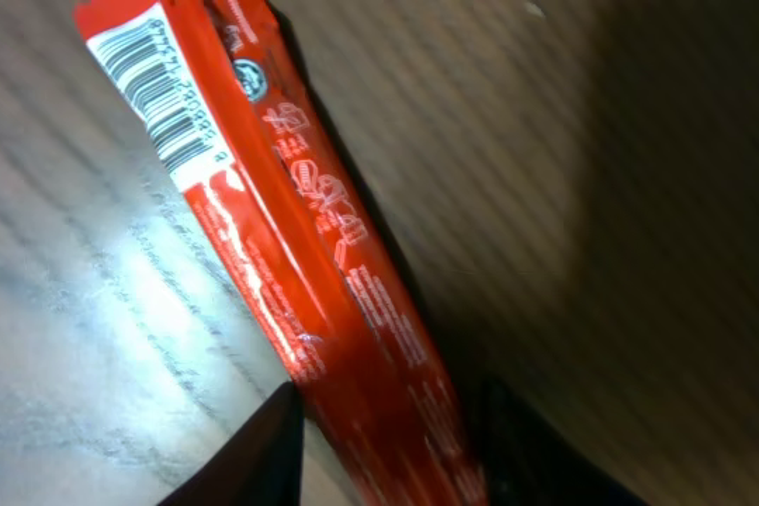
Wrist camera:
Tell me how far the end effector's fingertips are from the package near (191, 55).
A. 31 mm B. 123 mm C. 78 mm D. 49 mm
C. 78 mm
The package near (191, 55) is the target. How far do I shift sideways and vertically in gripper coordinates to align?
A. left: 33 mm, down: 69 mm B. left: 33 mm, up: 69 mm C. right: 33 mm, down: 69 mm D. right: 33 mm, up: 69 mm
B. left: 33 mm, up: 69 mm
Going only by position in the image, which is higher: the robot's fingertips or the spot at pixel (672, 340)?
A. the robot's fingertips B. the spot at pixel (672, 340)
B. the spot at pixel (672, 340)
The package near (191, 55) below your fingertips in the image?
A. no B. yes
A. no
